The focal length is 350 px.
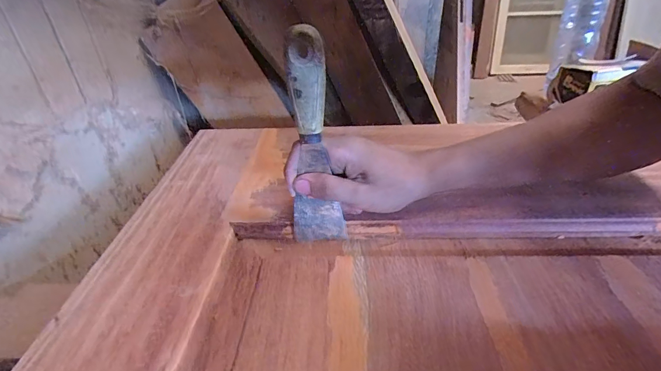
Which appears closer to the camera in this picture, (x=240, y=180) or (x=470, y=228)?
(x=470, y=228)

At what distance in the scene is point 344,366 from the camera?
0.22 meters

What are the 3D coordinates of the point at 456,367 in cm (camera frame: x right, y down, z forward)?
(7.9, 11.5, 22.1)

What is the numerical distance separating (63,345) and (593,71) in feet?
2.88

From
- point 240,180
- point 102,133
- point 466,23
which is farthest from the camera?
point 466,23

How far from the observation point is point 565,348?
0.748ft

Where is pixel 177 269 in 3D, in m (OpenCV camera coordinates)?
(-0.127, 0.070, 0.290)

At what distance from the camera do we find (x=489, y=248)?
309mm

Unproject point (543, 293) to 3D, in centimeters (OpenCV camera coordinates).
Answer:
(16.1, 8.1, 26.5)

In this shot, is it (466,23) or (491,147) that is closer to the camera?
(491,147)

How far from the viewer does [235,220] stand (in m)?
0.34

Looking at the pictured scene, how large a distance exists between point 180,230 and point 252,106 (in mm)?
531

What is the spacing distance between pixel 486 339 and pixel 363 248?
11.9 cm

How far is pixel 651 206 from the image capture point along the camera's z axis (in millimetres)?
329

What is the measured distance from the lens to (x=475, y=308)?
25.5 centimetres

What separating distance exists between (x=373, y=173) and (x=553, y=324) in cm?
16.7

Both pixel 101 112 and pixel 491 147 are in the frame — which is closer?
pixel 491 147

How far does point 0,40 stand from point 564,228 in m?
0.66

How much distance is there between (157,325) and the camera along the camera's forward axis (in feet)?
0.81

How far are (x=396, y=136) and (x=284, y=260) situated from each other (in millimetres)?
251

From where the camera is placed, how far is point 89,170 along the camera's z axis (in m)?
0.54

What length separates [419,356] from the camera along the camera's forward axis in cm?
22.8

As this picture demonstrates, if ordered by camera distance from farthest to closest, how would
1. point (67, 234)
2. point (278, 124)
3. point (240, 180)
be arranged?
1. point (278, 124)
2. point (67, 234)
3. point (240, 180)
